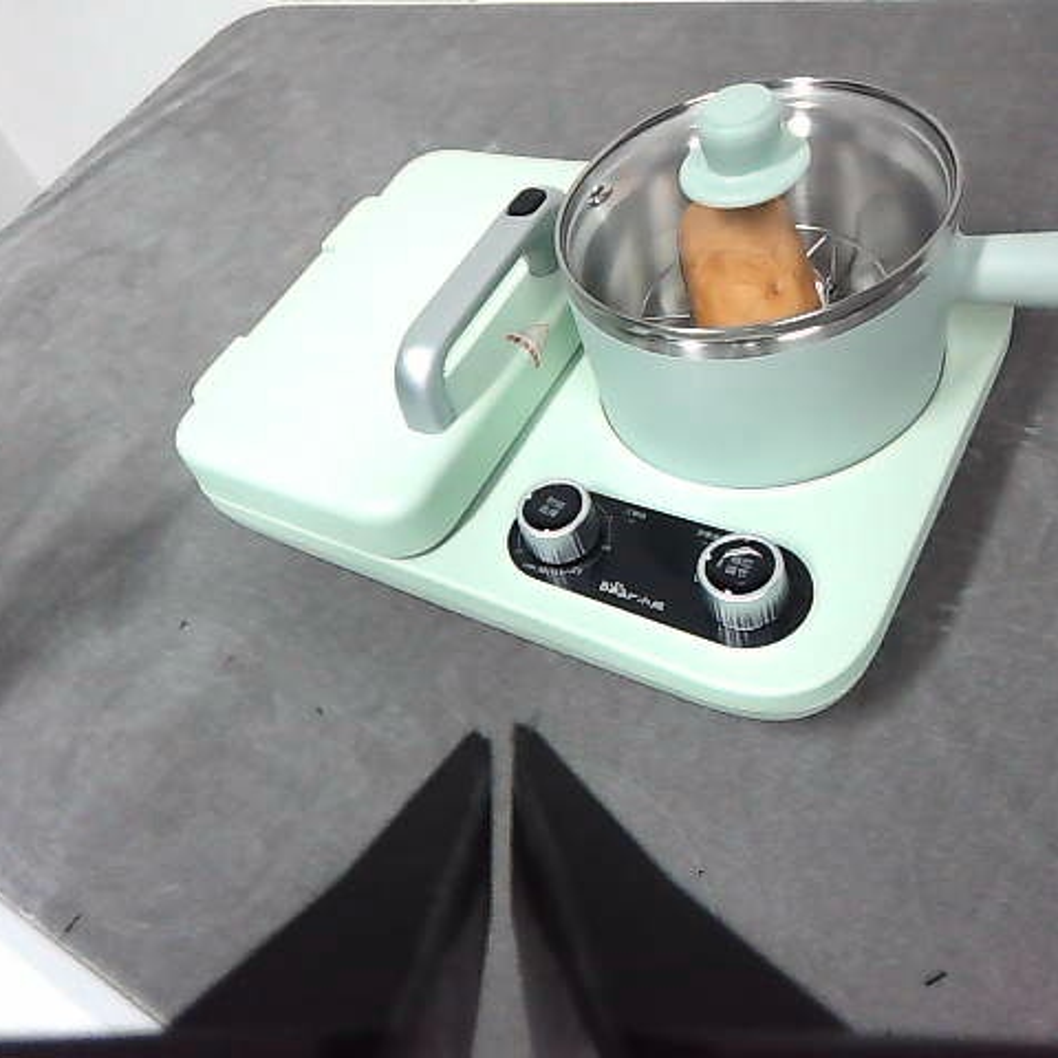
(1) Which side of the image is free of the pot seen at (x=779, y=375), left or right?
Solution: left
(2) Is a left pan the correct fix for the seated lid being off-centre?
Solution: no
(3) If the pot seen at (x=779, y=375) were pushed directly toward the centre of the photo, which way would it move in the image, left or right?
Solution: left
